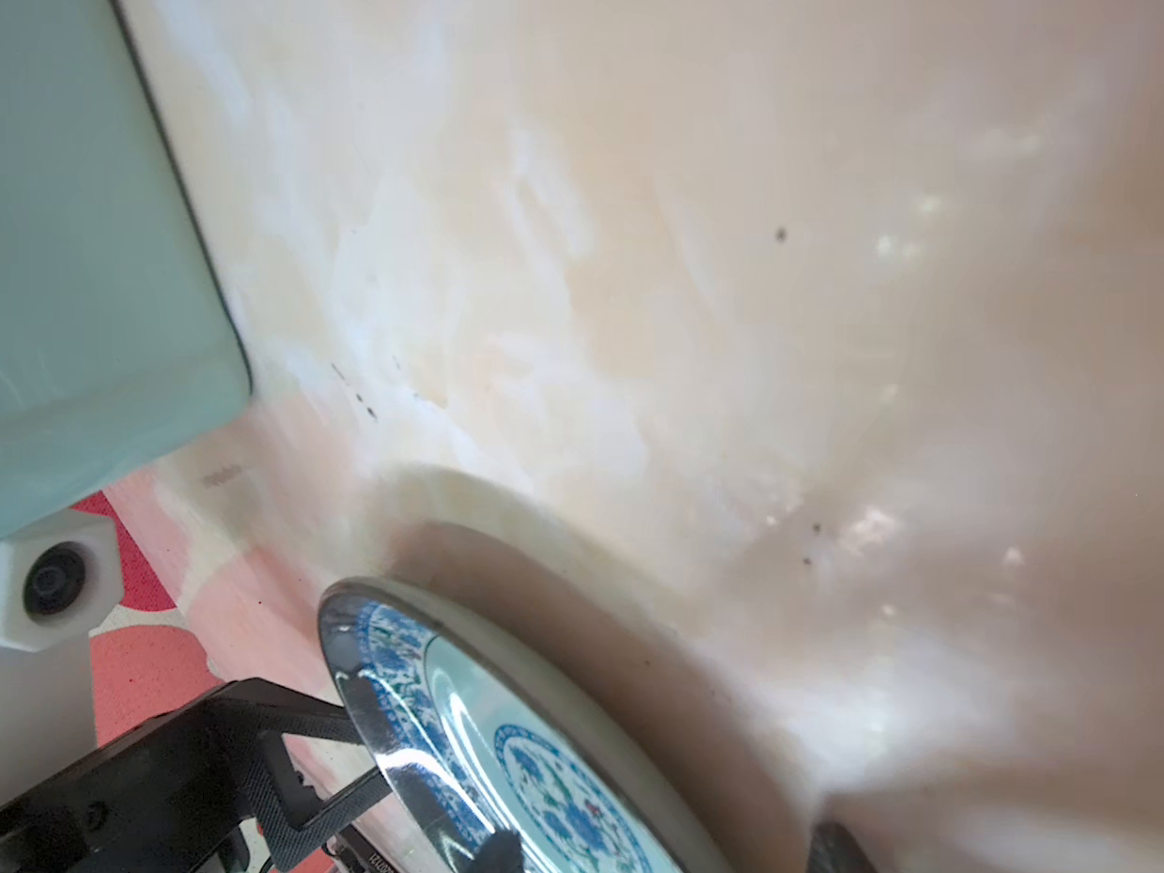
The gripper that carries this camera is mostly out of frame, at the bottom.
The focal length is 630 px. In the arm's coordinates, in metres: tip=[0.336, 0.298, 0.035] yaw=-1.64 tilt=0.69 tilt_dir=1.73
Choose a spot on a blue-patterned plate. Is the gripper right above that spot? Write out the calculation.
Blue-patterned plate: pixel (481, 768)
Spot straight below the gripper: (667, 845)
Gap right in the picture ≈ -0.074 m
Gap up in the picture ≈ -0.063 m (measured parallel to the ground, though from here the point appears above the landing spot)
Picture right, in the arm's axes = (cos(yaw), sin(yaw)) = (cos(-1.64), sin(-1.64)) = (-0.069, -0.998)
Picture up, in the arm's axes = (-sin(yaw), cos(yaw)) = (0.998, -0.069)
Move = gap right × picture right + gap up × picture up = -0.074 × (-0.069, -0.998) + (-0.063) × (0.998, -0.069) = (-0.058, 0.078) m
Target = tip + move = (0.336, 0.298) + (-0.058, 0.078) = (0.278, 0.376) m
Length of the move = √((-0.058)² + 0.078²) = 0.097 m
Lined up (within 0.02 m)? 0.097 ≥ 0.02, so no
